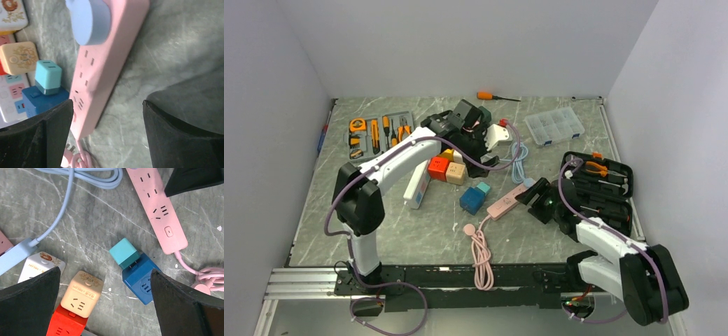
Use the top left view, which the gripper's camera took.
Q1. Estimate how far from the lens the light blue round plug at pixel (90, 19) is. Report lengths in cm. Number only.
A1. 10

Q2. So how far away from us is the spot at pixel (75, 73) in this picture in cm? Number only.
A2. 17

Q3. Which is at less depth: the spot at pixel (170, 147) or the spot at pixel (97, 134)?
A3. spot at pixel (170, 147)

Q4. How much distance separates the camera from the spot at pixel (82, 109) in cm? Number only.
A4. 18

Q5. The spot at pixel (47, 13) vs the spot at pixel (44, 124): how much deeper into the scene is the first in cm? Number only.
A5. 15

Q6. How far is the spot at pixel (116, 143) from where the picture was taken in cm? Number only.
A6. 21

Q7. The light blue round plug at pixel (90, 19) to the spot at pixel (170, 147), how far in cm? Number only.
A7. 9

